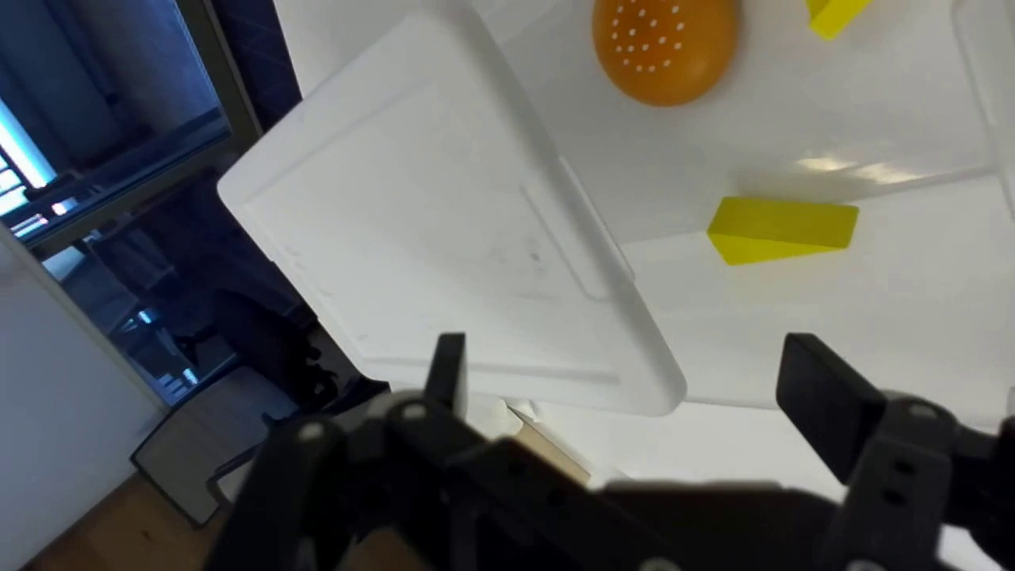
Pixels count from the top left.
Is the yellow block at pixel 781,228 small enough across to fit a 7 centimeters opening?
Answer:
Yes
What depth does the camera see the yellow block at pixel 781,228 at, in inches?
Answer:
The yellow block at pixel 781,228 sits about 11.8 inches away.
